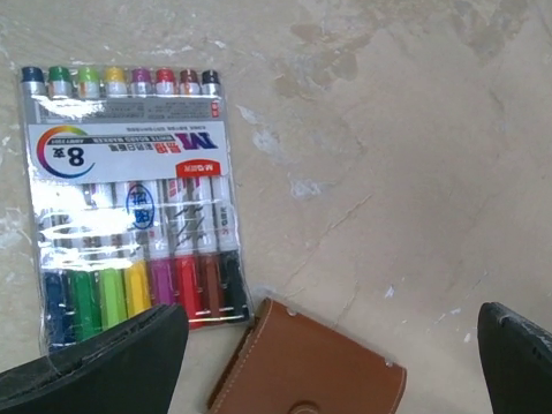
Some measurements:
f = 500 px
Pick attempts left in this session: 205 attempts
How do pixel (386,15) and the spot at (130,198) compare, which is closer to the camera? Answer: It looks like the spot at (130,198) is nearer.
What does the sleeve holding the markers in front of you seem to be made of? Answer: It seems to be made of clear plastic.
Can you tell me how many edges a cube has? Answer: Twelve edges
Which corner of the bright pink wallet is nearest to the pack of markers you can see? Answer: The wallet-like item is brown, not pink.
is pixel (179,118) further away than 0.11 m from cam Answer: Yep
Find the difference in distance from the camera, pixel (361,240) versus pixel (137,121). Answer: Pixel (361,240) is 0.043 m farther back.
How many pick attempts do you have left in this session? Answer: I have 205 pick attempts left in this session.
What's the distance from my viewpoint to pixel (299,397)? Answer: Roughly 0.277 m.
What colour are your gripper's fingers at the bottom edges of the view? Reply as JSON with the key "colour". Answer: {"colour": "black"}
